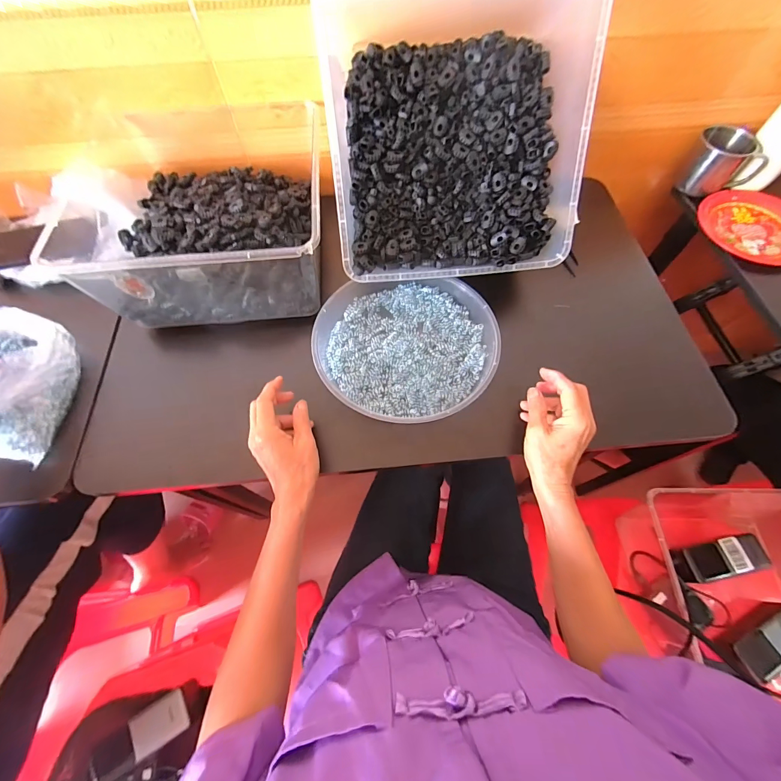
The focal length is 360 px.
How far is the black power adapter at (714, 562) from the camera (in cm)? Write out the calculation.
Edges: (674, 570), (764, 549)
True size ≈ 15.2 cm
Size in pixels = sqrt((764 - 674)^2 + (570 - 549)^2) = 92 px
Distance from the camera = focal length * true size / size in pixels = 360 * 15.2 / 92 = 59.5 cm
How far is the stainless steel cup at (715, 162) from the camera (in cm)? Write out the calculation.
Edges: (685, 166), (767, 166)
True size ≈ 13.6 cm
Size in pixels = 767 - 685 = 82 px
Distance from the camera = focal length * true size / size in pixels = 360 * 13.6 / 82 = 59.7 cm
